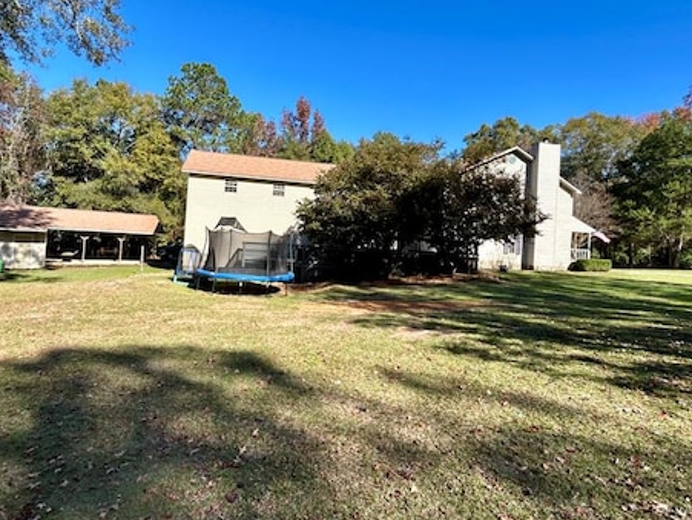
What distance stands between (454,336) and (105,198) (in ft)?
98.1

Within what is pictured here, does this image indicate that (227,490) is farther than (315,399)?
No

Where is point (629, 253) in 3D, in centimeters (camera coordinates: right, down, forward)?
(2417, -71, 3855)

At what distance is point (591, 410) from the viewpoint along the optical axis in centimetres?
496

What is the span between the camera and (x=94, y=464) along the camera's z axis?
3432 millimetres

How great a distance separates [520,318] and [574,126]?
39.1m

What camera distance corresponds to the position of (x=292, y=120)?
4277 cm

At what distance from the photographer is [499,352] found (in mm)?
7242

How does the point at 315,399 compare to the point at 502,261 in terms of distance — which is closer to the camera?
the point at 315,399

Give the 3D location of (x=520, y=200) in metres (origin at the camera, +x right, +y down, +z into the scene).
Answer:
(7.66, -2.71, 19.39)

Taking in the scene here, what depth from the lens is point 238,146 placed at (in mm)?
36412

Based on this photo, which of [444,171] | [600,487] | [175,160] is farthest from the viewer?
[175,160]

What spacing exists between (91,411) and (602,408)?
5.41m

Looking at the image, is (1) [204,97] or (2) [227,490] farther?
(1) [204,97]

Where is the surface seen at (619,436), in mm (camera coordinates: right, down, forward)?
(2550, 1633, 4358)

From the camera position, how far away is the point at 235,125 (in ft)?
119

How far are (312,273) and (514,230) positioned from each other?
9549 millimetres

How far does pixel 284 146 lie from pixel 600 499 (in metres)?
40.4

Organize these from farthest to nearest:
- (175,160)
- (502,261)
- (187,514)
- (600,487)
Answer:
(175,160), (502,261), (600,487), (187,514)

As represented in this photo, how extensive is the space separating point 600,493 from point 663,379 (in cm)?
355

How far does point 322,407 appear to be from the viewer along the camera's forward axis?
4.74m

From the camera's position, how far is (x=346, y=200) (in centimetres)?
1804

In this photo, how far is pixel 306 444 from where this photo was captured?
391 cm
